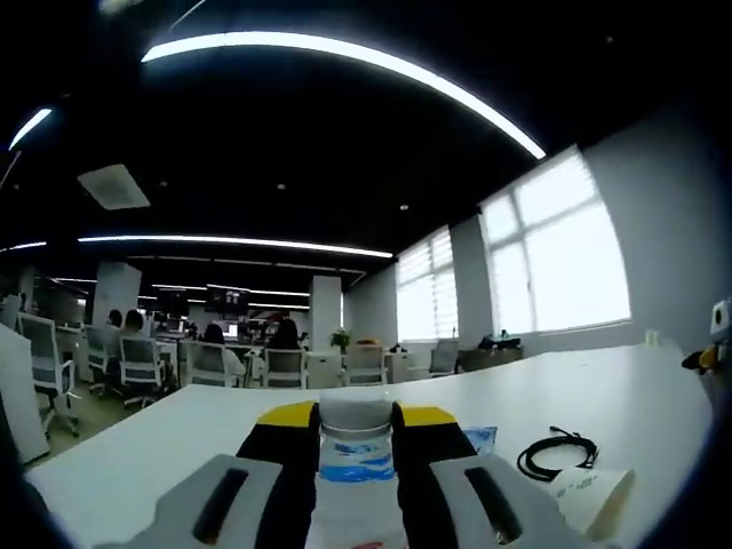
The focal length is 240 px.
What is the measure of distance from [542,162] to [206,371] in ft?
15.45

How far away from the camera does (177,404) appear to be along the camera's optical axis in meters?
0.46

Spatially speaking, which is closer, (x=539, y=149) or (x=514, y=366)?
(x=514, y=366)

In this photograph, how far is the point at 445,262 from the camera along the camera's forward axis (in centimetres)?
409.9

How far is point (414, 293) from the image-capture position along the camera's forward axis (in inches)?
190.45

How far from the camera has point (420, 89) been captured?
1.78 meters

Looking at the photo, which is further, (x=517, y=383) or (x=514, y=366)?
(x=514, y=366)

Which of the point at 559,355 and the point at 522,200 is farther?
the point at 522,200

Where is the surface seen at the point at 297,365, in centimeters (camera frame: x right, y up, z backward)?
(-74.5, -87.3, -261.4)

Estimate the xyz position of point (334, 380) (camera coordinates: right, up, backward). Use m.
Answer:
(-0.358, -1.149, -2.898)

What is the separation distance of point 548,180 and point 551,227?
637 mm

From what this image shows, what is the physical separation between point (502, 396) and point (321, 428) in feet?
2.50

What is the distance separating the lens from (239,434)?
1.252ft

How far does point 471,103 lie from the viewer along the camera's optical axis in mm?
1520

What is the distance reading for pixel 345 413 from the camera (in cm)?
8.9

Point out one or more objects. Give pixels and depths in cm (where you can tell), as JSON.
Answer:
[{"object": "grey cap", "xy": [356, 414], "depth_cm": 8.9}, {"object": "small blue-printed packet", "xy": [479, 439], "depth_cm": 32.4}, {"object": "cable", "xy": [557, 453]}]

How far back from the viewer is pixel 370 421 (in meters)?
0.09

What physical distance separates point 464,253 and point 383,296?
2547 mm
